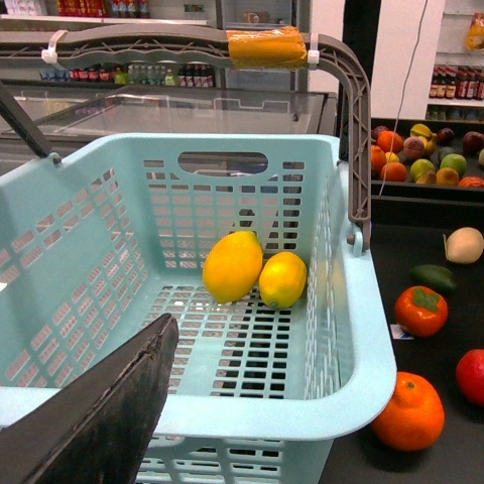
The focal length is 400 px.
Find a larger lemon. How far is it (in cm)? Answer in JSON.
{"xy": [233, 266], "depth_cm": 46.1}
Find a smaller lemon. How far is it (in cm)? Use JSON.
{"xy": [282, 279], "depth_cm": 45.8}
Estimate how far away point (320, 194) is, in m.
0.468
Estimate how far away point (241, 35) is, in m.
0.244
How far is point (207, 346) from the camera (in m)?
0.435
